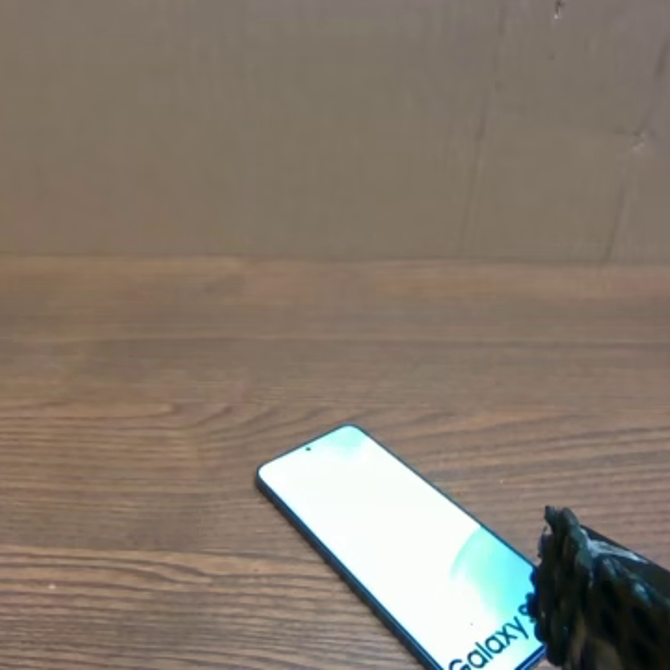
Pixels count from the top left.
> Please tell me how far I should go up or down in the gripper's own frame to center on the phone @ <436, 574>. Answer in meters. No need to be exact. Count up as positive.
-0.15
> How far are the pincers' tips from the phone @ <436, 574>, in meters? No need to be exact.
0.22
